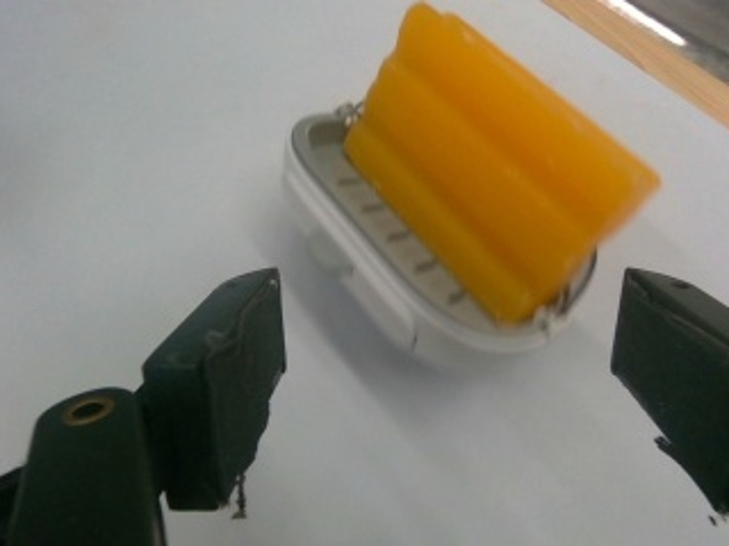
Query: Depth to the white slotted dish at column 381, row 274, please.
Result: 18.1 cm
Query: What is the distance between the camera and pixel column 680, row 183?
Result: 24.6 cm
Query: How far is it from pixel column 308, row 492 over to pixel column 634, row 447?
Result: 12.9 cm
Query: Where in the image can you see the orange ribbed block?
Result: column 502, row 210
